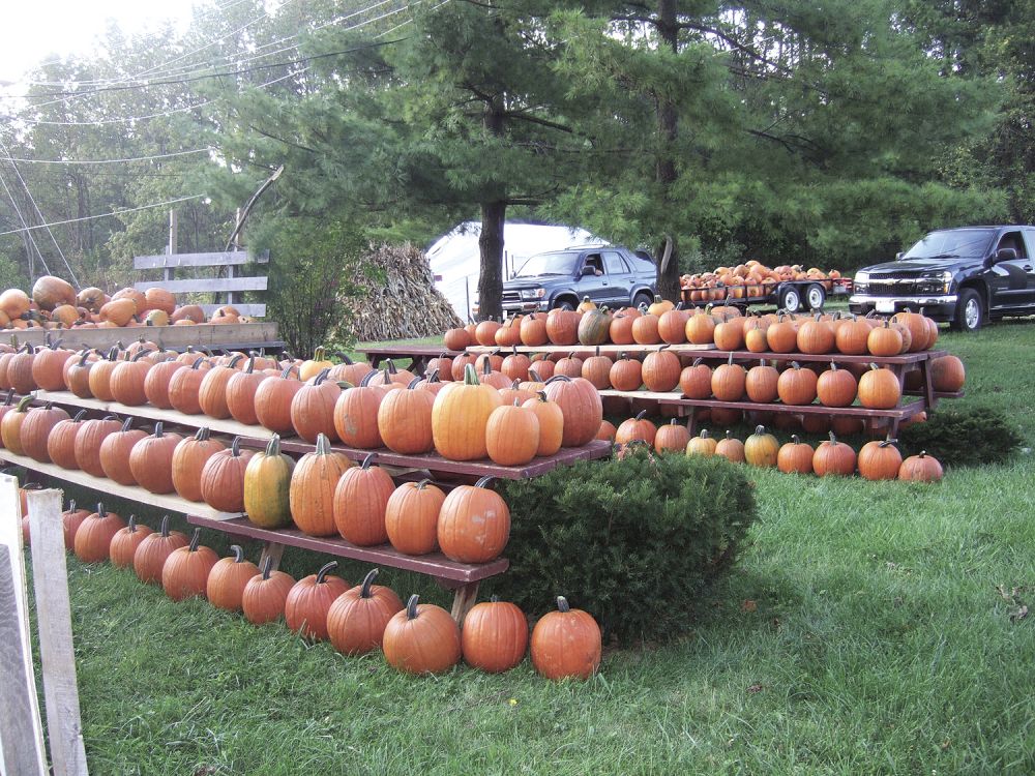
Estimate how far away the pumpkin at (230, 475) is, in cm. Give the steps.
Endpoints: (236, 437), (225, 512)
Physical size ≈ 38.4 cm
Apparent size = √((236 − 225)² + (512 − 437)²) = 76 px
Focal length ≈ 830 px
Distance from the camera = focal length × physical size / apparent size = 830 × 38.4 / 76 = 419.4 cm
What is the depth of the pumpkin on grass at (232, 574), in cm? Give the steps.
Endpoints: (241, 546), (213, 606)
Physical size ≈ 32.4 cm
Apparent size = √((241 − 213)² + (606 − 546)²) = 66 px
Distance from the camera = focal length × physical size / apparent size = 830 × 32.4 / 66 = 407.5 cm
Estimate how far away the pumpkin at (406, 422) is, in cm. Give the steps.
Endpoints: (410, 385), (409, 455)
Physical size ≈ 32.7 cm
Apparent size = √((410 − 409)² + (455 − 385)²) = 70 px
Distance from the camera = focal length × physical size / apparent size = 830 × 32.7 / 70 = 387.7 cm
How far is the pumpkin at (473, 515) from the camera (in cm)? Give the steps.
Endpoints: (482, 478), (482, 563)
Physical size ≈ 35.3 cm
Apparent size = 563 − 478 = 85 px
Distance from the camera = focal length × physical size / apparent size = 830 × 35.3 / 85 = 344.7 cm
